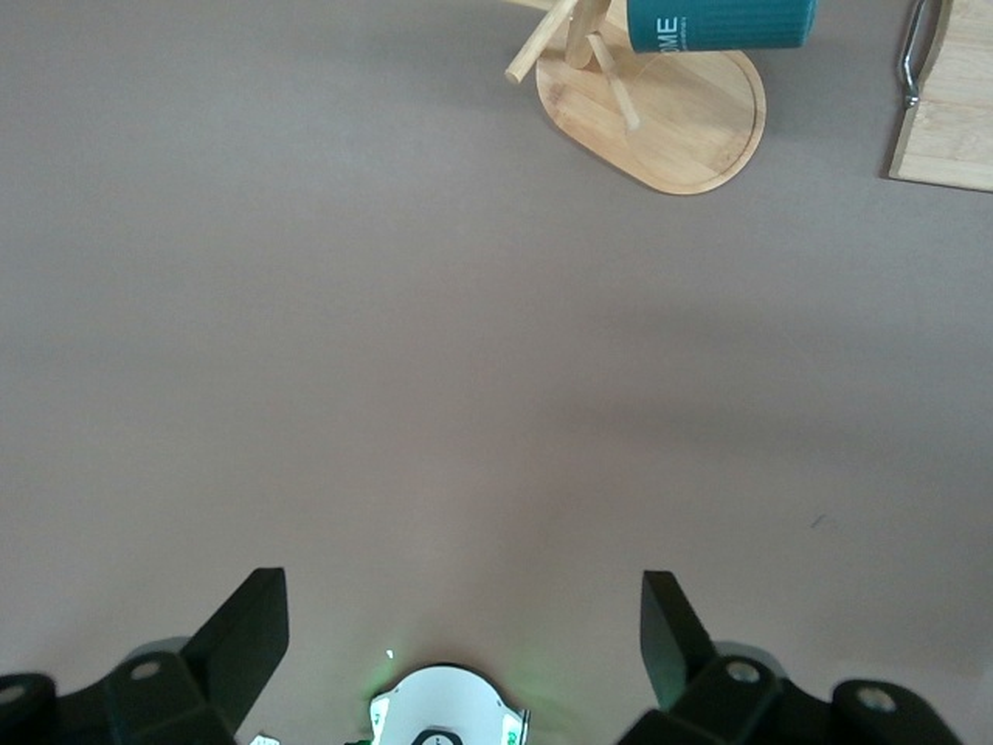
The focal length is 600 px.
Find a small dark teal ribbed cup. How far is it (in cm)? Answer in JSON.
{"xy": [660, 24], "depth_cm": 34.3}
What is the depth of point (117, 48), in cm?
56.6
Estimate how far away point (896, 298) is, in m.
0.59
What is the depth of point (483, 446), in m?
0.65
